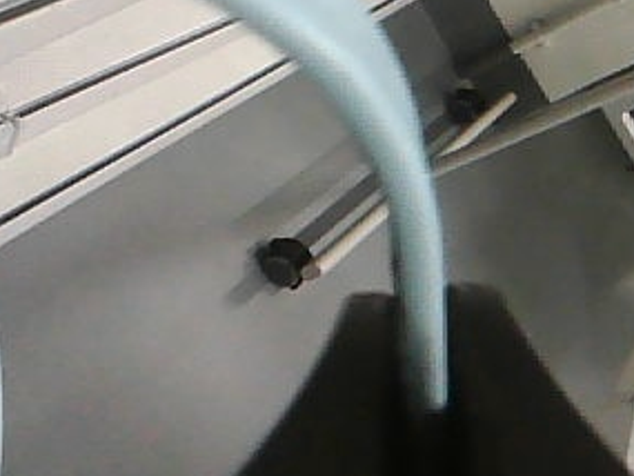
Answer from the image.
Need depth of the spot at (119, 385) from the camera.
1. 3.87 meters
2. 1.20 meters
3. 6.96 meters
4. 2.16 meters

2

What's the depth of the spot at (472, 63) in this frame?
1. 0.63 meters
2. 1.77 meters
3. 2.98 meters
4. 1.06 meters

2

How far do you reckon the spot at (577, 448) is from the spot at (305, 18)?
1. 0.02 meters
2. 0.04 meters

2

